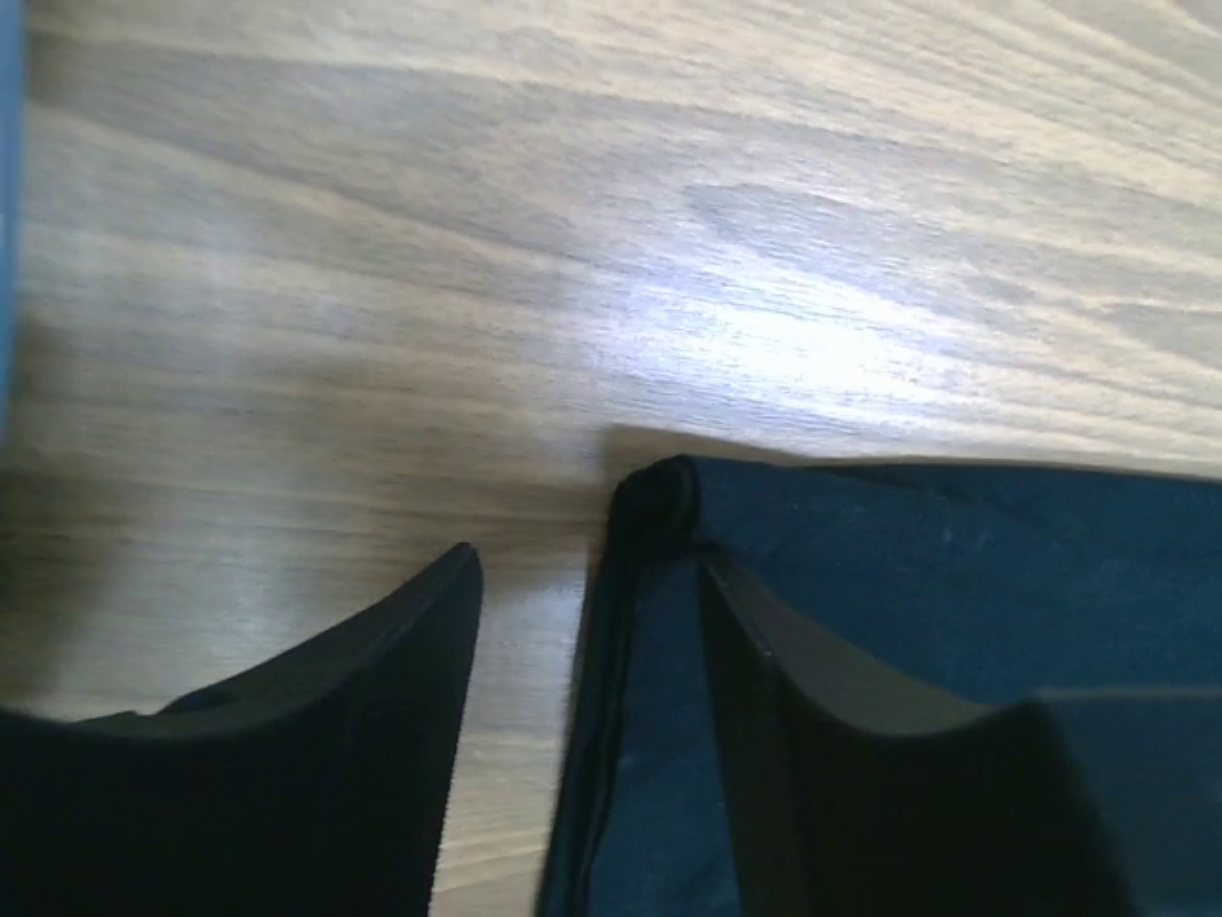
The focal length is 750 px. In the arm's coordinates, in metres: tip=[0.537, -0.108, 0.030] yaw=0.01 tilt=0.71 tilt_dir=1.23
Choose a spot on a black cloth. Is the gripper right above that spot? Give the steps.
Black cloth: pixel (999, 581)
Going straight down, the gripper lands at: (574, 533)
Offset right in the picture ≈ 0.113 m
Offset up in the picture ≈ -0.023 m
Picture right, in the arm's axes = (cos(yaw), sin(yaw)) = (cos(0.01), sin(0.01)) = (1.000, 0.010)
Picture up, in the arm's axes = (-sin(yaw), cos(yaw)) = (-0.010, 1.000)
Move = offset right × picture right + offset up × picture up = 0.113 × (1.000, 0.010) + (-0.023) × (-0.010, 1.000) = (0.113, -0.022) m
New position = tip + move = (0.537, -0.108) + (0.113, -0.022) = (0.650, -0.130) m
Length of the move = √(0.113² + (-0.022)²) = 0.115 m
Lined up (within 0.02 m)? 0.115 ≥ 0.02, so no
